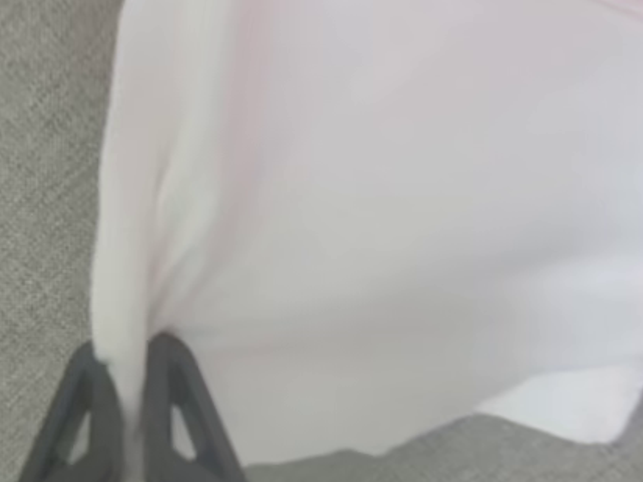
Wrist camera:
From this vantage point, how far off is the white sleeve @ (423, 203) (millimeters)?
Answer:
Approx. 147 mm.
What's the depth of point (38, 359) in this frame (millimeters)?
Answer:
Approx. 154 mm.
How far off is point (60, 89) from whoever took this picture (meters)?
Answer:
Approx. 0.152 m.
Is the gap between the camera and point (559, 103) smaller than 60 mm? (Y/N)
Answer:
N.
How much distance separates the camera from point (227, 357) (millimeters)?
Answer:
Approx. 141 mm.
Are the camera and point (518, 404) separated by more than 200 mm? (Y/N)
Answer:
N.
